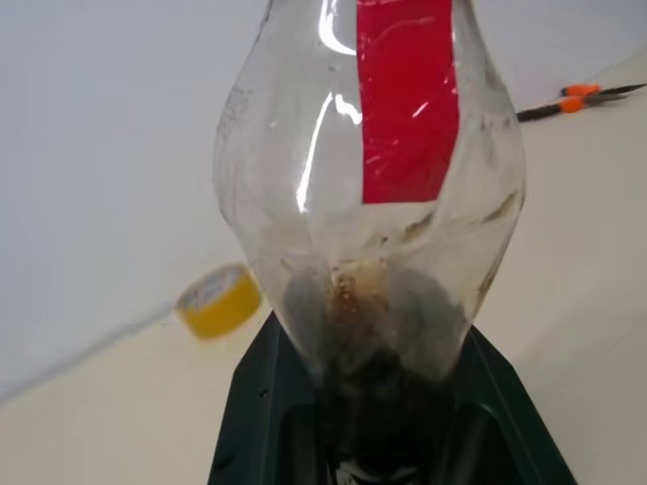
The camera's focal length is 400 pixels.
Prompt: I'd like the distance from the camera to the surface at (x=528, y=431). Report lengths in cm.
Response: 6.1 cm from the camera.

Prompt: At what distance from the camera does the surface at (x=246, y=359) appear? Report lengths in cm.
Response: Roughly 7.2 cm from the viewpoint.

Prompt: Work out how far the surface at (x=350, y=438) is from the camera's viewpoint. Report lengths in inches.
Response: That's 2.6 in.

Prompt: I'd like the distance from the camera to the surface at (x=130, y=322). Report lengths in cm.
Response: Looks like 46.9 cm.

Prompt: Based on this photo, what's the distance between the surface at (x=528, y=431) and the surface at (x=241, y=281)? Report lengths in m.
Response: Looks like 0.339 m.

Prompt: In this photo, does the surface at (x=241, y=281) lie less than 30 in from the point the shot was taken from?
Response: yes

